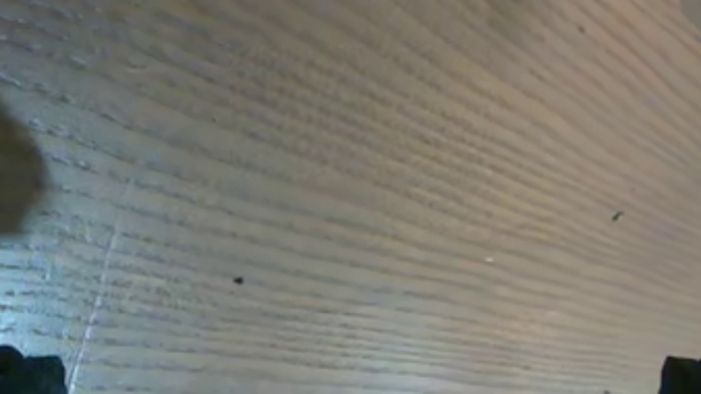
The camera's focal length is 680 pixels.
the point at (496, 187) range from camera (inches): 7
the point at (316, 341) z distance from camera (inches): 6
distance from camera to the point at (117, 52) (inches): 4
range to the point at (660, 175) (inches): 8
